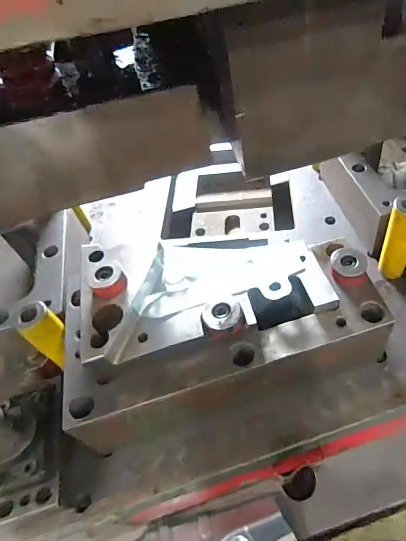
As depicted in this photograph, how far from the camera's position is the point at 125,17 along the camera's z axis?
0.113m

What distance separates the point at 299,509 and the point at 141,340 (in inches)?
12.97

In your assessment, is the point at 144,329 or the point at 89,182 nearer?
the point at 89,182

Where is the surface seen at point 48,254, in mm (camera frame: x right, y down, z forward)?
(-218, -28, 610)

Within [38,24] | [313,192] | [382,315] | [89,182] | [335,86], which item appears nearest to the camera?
[38,24]

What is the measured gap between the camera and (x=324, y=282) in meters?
0.454

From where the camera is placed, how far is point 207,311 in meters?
0.436

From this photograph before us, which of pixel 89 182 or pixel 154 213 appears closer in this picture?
pixel 89 182

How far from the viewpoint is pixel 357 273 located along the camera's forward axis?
447mm

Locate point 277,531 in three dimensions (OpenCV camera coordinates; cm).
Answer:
(10.2, 33.4, 50.4)

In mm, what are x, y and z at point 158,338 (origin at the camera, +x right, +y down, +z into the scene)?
(-43, 73, 444)

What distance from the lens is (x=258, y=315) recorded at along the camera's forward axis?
45.1 centimetres

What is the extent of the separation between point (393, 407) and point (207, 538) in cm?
28.6

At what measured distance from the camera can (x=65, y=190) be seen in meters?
0.255

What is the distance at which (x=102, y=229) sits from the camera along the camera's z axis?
0.754 meters

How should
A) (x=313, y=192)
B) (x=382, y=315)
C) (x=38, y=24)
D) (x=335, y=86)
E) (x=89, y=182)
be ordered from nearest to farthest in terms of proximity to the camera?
(x=38, y=24) < (x=335, y=86) < (x=89, y=182) < (x=382, y=315) < (x=313, y=192)

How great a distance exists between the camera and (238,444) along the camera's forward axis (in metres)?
0.484

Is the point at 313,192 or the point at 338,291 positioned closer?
the point at 338,291

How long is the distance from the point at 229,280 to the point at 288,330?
9.6cm

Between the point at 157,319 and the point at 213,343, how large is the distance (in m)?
0.069

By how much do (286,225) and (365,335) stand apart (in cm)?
30.8

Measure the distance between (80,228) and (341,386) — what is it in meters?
0.521

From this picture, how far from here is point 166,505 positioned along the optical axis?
516 millimetres
